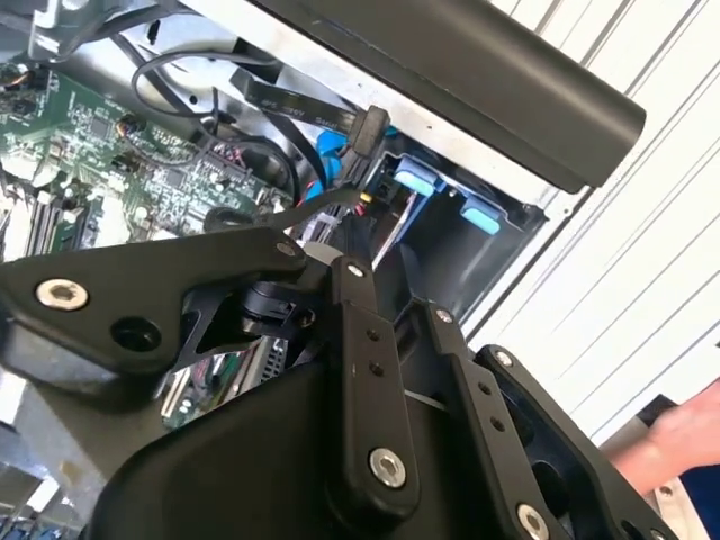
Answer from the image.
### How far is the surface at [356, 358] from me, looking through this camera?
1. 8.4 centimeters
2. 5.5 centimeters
1

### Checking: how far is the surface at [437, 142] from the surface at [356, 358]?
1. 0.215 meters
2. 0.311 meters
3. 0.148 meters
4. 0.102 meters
4

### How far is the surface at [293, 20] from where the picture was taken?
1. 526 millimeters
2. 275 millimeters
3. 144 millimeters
3

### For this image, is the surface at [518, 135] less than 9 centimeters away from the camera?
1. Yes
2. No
2

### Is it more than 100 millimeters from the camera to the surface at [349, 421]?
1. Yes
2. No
2

